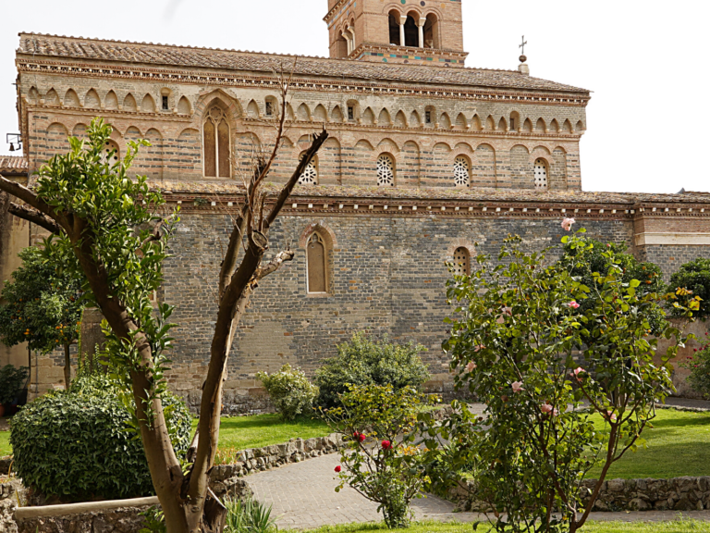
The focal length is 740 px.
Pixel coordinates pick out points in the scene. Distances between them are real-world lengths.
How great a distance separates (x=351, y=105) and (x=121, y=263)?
2044 centimetres

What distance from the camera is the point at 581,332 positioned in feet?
18.0

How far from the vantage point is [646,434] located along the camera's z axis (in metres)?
15.5

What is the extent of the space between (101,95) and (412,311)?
1126 centimetres

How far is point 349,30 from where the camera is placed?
3122cm

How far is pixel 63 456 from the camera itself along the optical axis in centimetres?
898

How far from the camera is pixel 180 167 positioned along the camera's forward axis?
74.2 ft

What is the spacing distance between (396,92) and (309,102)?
2.98 meters

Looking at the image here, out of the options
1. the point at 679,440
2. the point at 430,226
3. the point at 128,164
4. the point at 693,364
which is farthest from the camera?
the point at 430,226

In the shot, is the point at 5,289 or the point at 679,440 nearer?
the point at 679,440

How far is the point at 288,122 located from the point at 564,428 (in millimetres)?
18532

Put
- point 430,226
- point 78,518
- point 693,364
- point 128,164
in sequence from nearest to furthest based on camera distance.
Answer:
point 128,164 < point 78,518 < point 693,364 < point 430,226

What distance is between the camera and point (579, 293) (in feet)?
19.0

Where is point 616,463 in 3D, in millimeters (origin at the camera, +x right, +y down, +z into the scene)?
(4415, 3320, 12327)

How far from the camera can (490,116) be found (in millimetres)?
25410

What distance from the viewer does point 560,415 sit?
18.9 feet

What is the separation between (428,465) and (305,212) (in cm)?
1537

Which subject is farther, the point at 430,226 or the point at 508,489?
the point at 430,226

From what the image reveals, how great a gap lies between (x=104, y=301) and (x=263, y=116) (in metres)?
19.3

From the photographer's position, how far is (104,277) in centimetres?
475

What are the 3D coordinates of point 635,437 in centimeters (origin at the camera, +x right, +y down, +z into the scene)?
(215, 131, 559)

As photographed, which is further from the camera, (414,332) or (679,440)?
(414,332)

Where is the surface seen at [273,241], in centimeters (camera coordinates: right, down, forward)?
(-225, -68, 2038)
